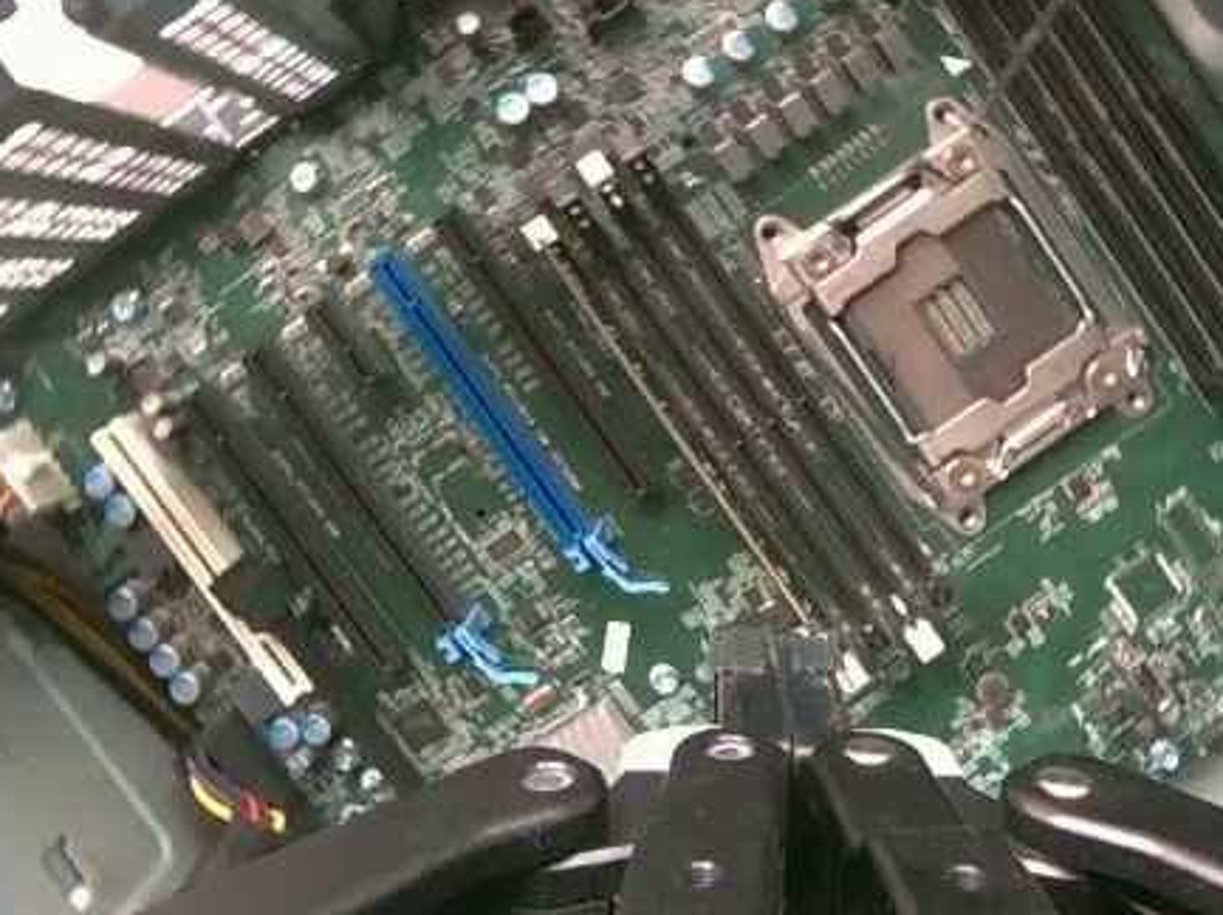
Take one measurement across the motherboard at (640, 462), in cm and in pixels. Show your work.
Real span ≈ 30.8 cm
Edge pixels: (261, 739), (1185, 65)
Span in the image = √((1185 − 261)² + (739 − 65)²) = 1144 px
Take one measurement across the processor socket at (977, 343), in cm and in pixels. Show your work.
Real span ≈ 8.4 cm
Edge pixels: (870, 189), (1049, 446)
Span in the image = √((1049 − 870)² + (446 − 189)²) = 313 px
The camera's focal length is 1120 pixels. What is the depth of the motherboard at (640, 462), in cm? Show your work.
Depth = focal length × real span ÷ span in the image = 1120 × 30.8 ÷ 1144 = 30.2 cm
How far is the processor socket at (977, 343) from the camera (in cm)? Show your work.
Depth = focal length × real span ÷ span in the image = 1120 × 8.4 ÷ 313 = 30.1 cm
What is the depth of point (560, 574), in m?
0.302
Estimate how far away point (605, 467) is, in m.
0.300
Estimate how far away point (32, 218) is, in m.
0.239
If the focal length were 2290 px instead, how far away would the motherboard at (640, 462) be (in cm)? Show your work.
Depth = focal length × real span ÷ span in the image = 2290 × 30.8 ÷ 1144 = 61.7 cm
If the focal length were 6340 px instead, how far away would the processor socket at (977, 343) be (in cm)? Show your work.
Depth = focal length × real span ÷ span in the image = 6340 × 8.4 ÷ 313 = 170.1 cm
